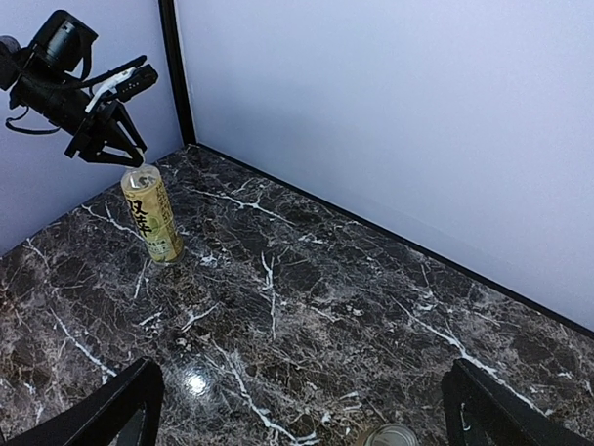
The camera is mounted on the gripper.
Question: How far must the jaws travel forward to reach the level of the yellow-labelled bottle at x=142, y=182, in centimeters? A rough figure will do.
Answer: 35 centimeters

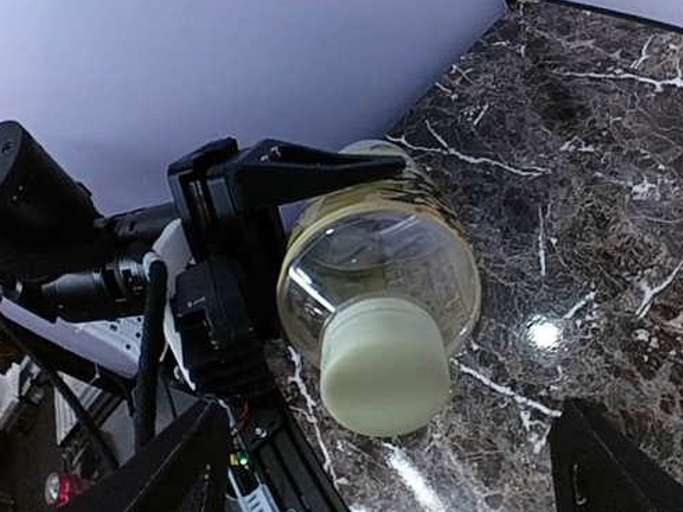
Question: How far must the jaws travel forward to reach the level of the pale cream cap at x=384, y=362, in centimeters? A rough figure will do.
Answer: 1 centimeter

